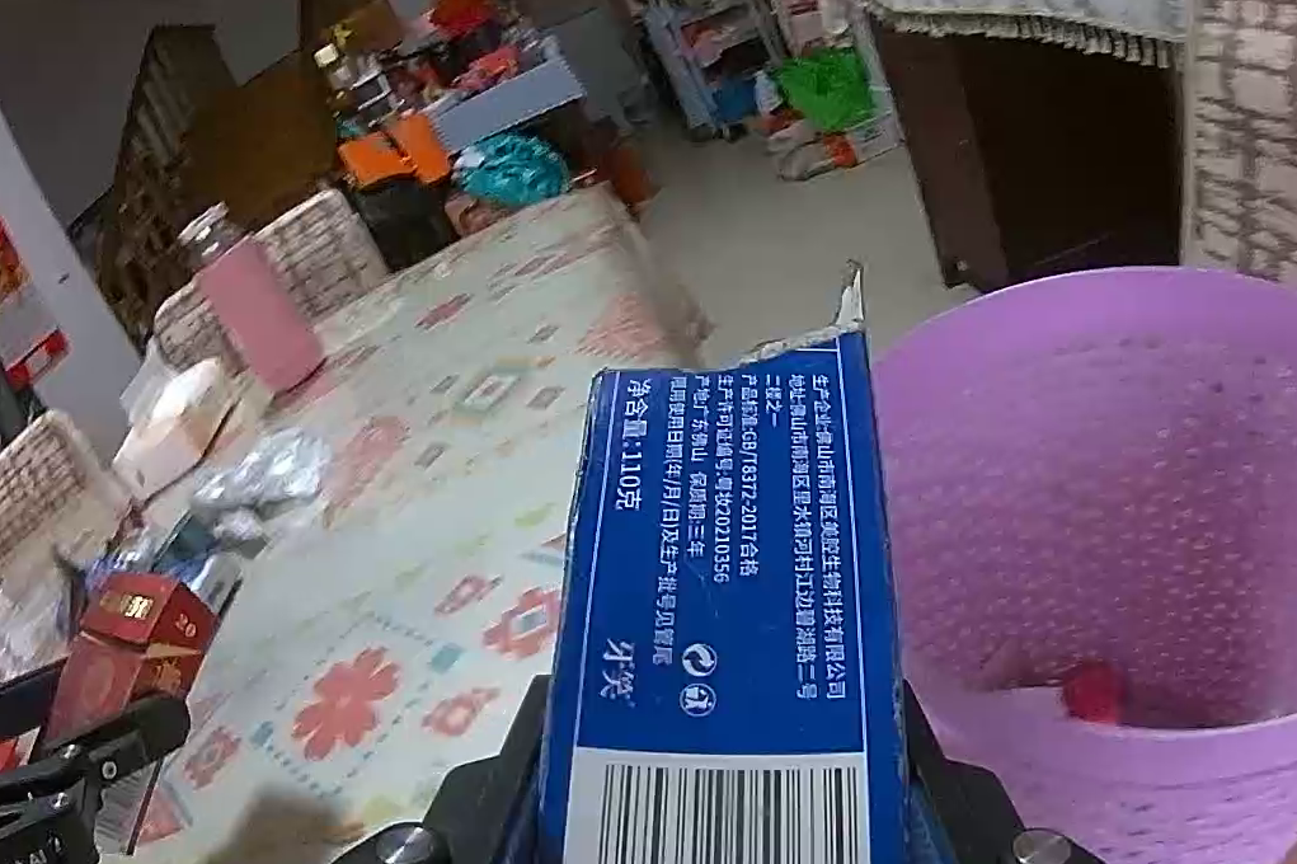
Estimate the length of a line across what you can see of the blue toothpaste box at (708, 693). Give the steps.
Actual size ≈ 4.5 cm
Endpoints: (549, 706), (900, 678)
Apparent size = √((900 − 549)² + (706 − 678)²) = 352 px
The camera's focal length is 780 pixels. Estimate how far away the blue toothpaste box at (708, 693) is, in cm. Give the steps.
Distance from the camera = focal length × actual size / apparent size = 780 × 4.5 / 352 = 10.0 cm
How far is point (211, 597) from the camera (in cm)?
36.4
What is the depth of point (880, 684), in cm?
9.5
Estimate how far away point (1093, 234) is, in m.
1.501
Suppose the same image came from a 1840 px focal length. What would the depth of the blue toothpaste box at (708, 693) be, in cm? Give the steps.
Distance from the camera = focal length × actual size / apparent size = 1840 × 4.5 / 352 = 23.5 cm
